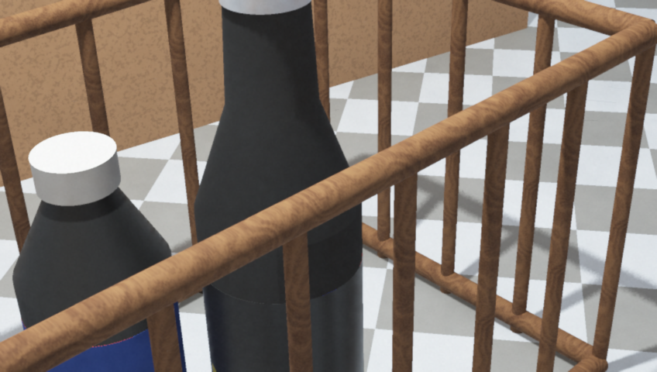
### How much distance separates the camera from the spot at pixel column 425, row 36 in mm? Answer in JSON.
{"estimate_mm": 787}

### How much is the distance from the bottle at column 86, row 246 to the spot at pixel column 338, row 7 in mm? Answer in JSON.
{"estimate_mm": 423}

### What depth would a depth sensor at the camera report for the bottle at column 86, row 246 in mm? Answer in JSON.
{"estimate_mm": 343}

